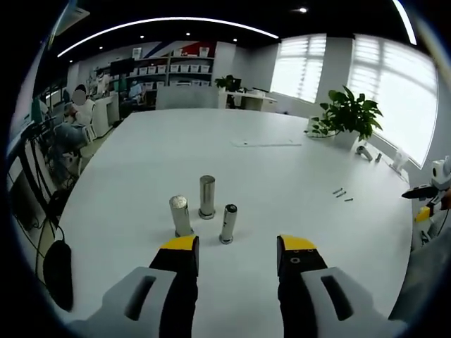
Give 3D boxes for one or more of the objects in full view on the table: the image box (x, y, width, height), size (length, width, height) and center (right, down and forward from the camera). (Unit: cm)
silver metal cylinder: [219, 204, 18, 40]; [1.4, 1.2, 6.3]; [0.3, 6.9, 16.6] cm
silver metal cylinder: [199, 175, 17, 45]; [2.1, 1.7, 6.4]; [-2.5, 4.3, 20.1] cm

